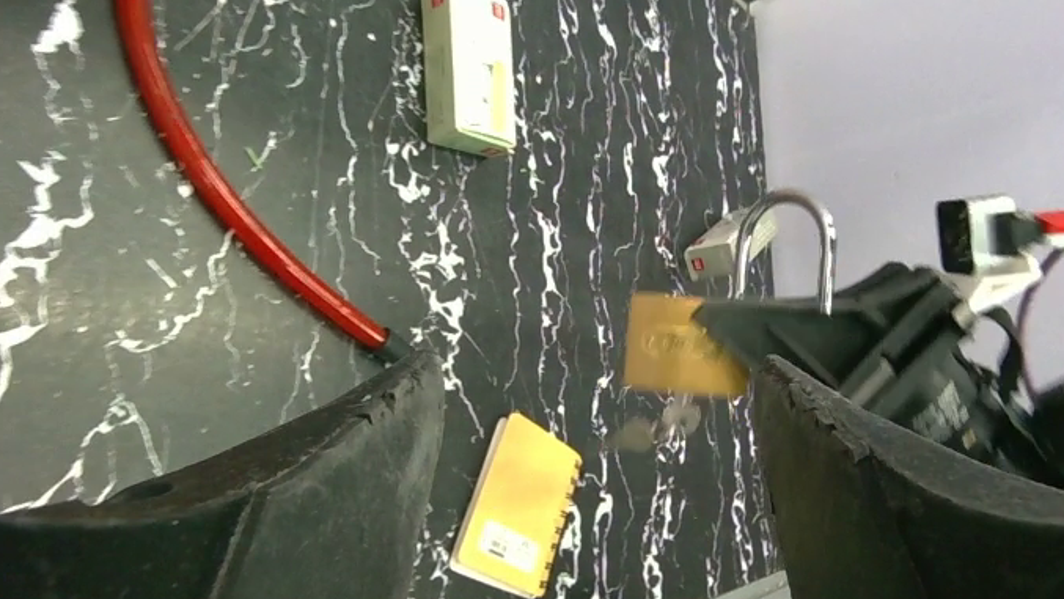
If a box is put right beside the padlock seen at (676, 362) on its left-hand side in the picture, is it horizontally closer to the yellow spiral notebook seen at (505, 546) than the padlock seen at (676, 362) is?
A. no B. yes
-> B.
From the camera's view, can you rule out the yellow spiral notebook seen at (505, 546) being to the left of the padlock seen at (676, 362)?
A. no B. yes
-> A.
